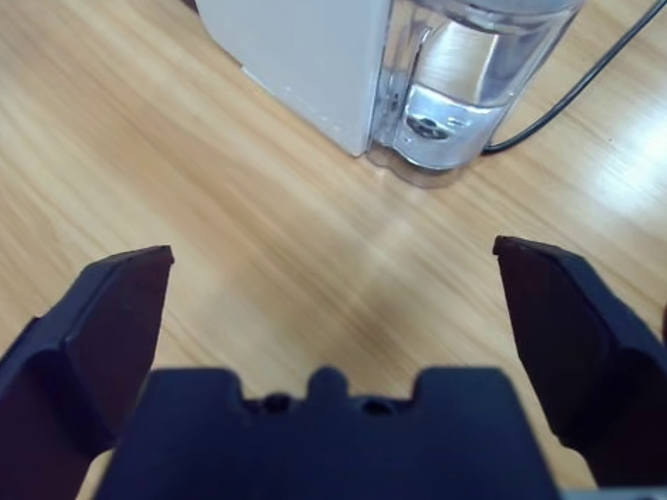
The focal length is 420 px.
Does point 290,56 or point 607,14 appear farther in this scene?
point 607,14

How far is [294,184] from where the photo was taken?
0.305 meters

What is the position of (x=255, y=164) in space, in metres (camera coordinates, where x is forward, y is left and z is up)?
(0.311, 0.058, 0.063)

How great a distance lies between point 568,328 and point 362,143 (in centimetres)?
22.7

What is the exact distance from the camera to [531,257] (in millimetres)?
108

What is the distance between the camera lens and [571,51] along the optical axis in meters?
0.359

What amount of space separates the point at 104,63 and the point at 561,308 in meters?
0.381

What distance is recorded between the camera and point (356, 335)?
0.265 metres

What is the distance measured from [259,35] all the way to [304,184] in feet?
0.337

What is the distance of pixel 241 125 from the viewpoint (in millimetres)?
323

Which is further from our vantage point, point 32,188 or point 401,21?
point 32,188

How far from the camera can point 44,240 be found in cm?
28.3

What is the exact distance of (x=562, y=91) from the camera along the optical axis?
343mm

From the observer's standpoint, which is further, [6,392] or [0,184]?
[0,184]

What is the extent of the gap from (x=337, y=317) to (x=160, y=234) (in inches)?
5.32

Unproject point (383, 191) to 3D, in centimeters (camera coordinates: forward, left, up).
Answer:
(30.5, -3.6, 4.3)

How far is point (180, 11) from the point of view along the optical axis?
14.38 inches

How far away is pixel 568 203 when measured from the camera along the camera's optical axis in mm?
306

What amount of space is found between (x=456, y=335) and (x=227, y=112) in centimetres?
23.6

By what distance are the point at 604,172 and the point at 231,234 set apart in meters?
0.278

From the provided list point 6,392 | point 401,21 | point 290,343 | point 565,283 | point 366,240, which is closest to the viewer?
point 6,392

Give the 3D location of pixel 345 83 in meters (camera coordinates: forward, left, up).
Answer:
(0.256, -0.007, 0.100)

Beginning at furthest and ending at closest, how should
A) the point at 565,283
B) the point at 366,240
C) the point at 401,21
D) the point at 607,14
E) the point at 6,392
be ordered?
1. the point at 607,14
2. the point at 366,240
3. the point at 401,21
4. the point at 565,283
5. the point at 6,392
